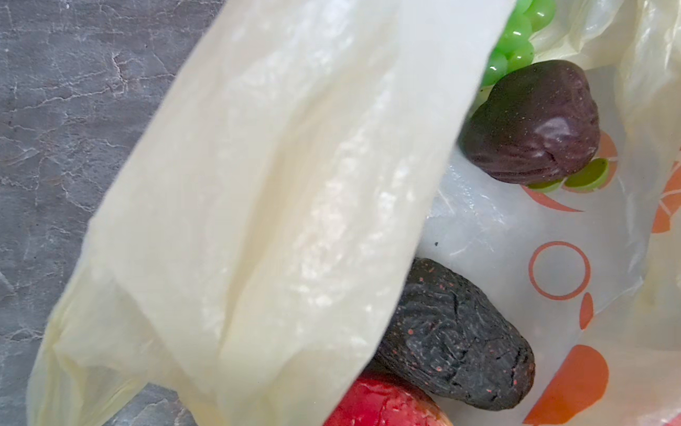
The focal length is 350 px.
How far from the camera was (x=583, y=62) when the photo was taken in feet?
0.741

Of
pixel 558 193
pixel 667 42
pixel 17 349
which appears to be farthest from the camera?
pixel 558 193

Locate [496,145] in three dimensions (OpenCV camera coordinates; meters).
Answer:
(0.080, -0.034, 0.205)

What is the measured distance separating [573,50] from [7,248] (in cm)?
31.0

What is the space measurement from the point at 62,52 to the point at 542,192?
284mm

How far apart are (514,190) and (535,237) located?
2.9 centimetres

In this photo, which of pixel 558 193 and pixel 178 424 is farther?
pixel 558 193

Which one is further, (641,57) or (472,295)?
(641,57)

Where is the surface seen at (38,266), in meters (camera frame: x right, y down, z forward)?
(-0.137, 0.023, 0.140)

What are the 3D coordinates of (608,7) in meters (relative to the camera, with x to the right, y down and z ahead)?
(0.137, -0.101, 0.210)

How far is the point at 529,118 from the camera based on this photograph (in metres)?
0.191

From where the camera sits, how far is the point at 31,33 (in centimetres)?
15.3

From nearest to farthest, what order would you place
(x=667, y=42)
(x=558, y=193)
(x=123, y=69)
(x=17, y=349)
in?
(x=17, y=349), (x=123, y=69), (x=667, y=42), (x=558, y=193)

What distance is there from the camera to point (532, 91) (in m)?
0.194

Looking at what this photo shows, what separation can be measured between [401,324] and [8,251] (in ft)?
0.573

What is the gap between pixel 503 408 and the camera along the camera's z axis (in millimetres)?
165

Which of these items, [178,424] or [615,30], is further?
[615,30]

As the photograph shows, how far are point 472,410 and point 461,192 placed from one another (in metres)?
0.109

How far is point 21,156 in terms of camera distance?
14.4cm

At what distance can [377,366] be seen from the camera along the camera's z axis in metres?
0.163

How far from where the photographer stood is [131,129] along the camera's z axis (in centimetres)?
16.4

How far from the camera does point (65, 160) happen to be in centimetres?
15.0

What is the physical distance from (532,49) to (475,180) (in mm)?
75
